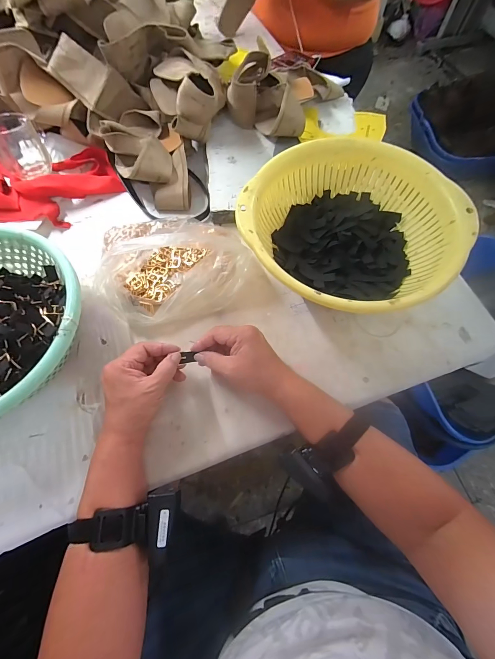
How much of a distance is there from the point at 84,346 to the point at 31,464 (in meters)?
0.158

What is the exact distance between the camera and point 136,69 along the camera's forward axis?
21.00 inches

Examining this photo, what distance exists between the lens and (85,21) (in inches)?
20.49

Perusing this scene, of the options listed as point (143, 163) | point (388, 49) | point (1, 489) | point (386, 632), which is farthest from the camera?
point (388, 49)

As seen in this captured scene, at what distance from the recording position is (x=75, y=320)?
1.182 ft

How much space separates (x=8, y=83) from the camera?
1.576ft

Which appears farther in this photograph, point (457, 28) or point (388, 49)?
point (388, 49)

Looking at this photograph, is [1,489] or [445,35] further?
[445,35]

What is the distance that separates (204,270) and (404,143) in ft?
4.532

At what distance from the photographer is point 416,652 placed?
0.273 metres

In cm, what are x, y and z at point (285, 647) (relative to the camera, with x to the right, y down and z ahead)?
(3.5, 29.1, 27.9)

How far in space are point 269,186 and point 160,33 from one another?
353 mm

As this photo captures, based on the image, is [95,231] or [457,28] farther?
[457,28]

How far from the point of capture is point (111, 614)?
10.99 inches

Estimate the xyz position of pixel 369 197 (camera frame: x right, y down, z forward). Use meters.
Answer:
(0.195, -0.211, 0.488)

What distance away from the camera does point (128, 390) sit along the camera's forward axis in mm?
340

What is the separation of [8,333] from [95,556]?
0.833 ft

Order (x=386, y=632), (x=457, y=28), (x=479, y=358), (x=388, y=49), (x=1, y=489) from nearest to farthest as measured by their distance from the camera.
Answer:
1. (x=386, y=632)
2. (x=1, y=489)
3. (x=479, y=358)
4. (x=457, y=28)
5. (x=388, y=49)

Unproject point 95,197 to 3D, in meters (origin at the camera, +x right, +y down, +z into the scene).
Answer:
(-0.272, -0.236, 0.547)

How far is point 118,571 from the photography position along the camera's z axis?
29.6 cm

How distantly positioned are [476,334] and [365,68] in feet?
2.854

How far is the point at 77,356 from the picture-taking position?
16.94 inches

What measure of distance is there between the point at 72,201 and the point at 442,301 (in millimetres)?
634
